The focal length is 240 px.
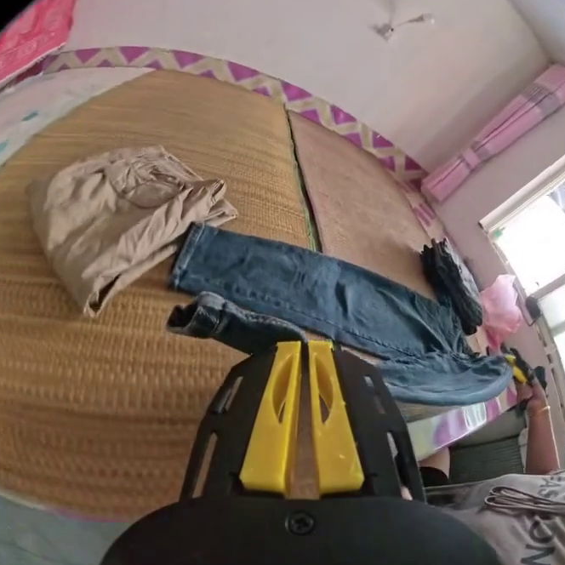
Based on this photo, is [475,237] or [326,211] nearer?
[326,211]

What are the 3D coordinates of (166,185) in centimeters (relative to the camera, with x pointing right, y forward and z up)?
(-31.2, 60.2, 27.1)

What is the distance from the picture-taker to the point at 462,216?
192.2cm

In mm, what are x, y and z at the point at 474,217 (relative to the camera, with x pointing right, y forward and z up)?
(1756, 1811, 727)

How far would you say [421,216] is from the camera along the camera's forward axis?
5.649 feet

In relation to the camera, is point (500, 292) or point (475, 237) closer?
point (500, 292)

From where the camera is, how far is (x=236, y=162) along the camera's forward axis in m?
0.87

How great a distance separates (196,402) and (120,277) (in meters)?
0.28

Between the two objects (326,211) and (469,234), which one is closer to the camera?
(326,211)

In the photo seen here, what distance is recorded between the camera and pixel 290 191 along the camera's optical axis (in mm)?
905

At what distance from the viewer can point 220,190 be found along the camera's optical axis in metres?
0.65

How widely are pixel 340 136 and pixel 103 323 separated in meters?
2.25

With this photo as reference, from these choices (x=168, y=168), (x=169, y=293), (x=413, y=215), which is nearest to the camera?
(x=169, y=293)

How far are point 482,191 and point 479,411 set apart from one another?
207.3cm

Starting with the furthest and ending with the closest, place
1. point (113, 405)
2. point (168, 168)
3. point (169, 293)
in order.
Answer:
point (168, 168), point (169, 293), point (113, 405)

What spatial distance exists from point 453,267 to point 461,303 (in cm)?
18.1

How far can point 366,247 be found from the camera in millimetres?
929

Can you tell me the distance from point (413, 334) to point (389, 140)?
7.002ft

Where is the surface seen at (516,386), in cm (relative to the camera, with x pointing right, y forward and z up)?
(155.5, 99.6, -59.4)

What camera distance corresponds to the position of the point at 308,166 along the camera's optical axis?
1140 mm

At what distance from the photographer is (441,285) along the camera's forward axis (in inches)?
40.07

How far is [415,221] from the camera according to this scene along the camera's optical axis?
1.53m

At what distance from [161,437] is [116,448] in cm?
7.6
